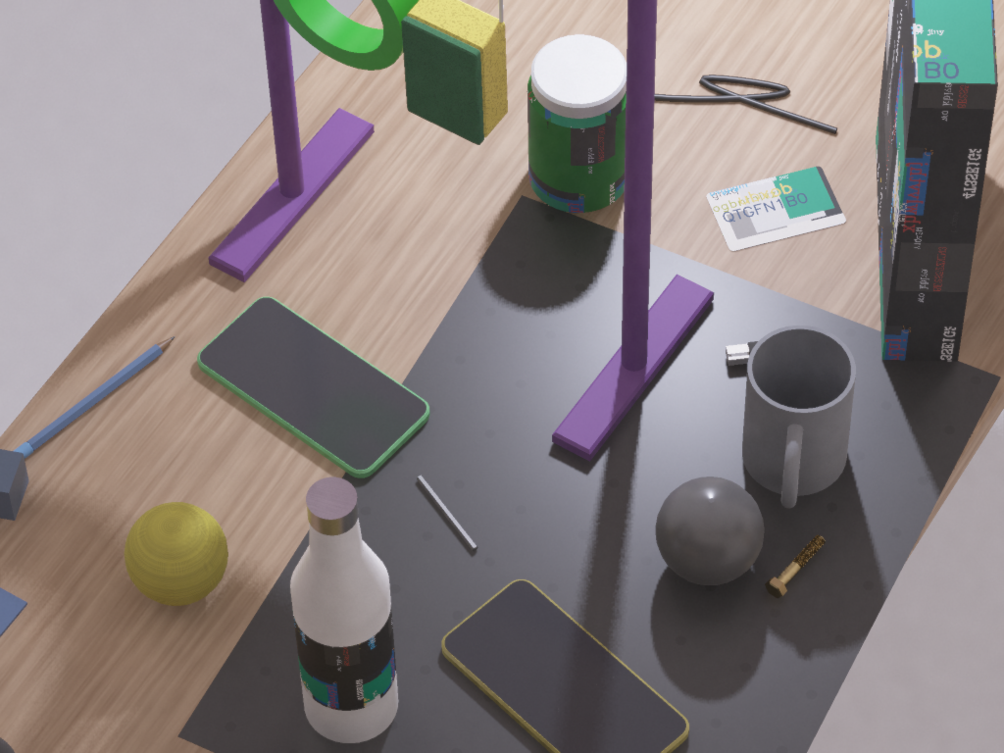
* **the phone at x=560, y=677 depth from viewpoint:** 2.29 m
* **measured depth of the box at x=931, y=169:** 2.28 m
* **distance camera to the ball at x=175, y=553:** 2.29 m
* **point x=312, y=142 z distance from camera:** 2.55 m
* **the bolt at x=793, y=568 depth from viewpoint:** 2.33 m
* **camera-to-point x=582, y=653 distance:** 2.30 m
